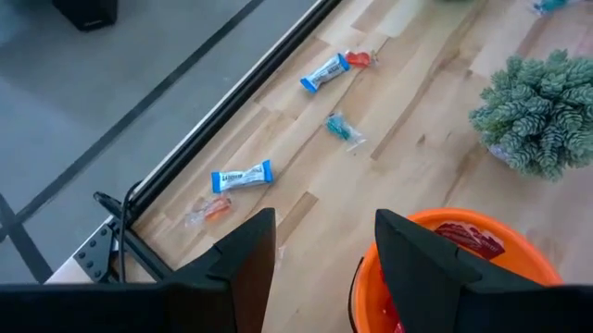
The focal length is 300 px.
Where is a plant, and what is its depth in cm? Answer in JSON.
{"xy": [532, 121], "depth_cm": 31.3}
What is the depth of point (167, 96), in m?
1.66
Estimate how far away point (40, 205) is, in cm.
148.5
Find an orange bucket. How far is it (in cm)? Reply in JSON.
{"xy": [522, 259], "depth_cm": 25.6}
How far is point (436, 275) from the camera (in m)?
0.07
